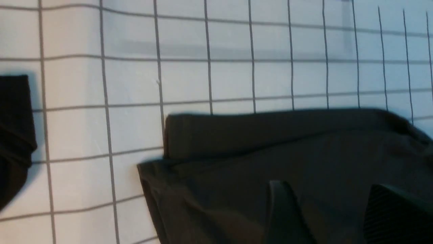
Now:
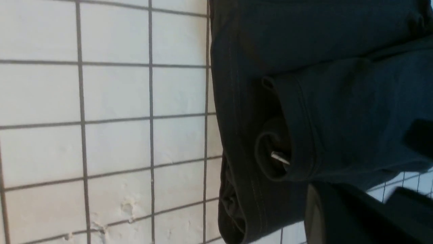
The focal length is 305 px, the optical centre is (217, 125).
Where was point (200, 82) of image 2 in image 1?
out of view
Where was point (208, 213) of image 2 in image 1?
out of view
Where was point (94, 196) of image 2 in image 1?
out of view
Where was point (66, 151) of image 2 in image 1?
out of view
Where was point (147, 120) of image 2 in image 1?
out of view
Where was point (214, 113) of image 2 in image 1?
out of view
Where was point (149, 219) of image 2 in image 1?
out of view
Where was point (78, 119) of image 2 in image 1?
out of view
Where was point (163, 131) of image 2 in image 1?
out of view
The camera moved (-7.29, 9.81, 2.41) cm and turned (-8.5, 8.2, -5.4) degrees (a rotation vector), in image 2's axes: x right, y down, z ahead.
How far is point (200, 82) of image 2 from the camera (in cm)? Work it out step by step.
Same point in image 1: out of view, so can't triangulate
Depth ≈ 23.1 cm
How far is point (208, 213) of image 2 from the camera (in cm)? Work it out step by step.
Same point in image 1: out of view, so can't triangulate
Depth ≈ 26.7 cm
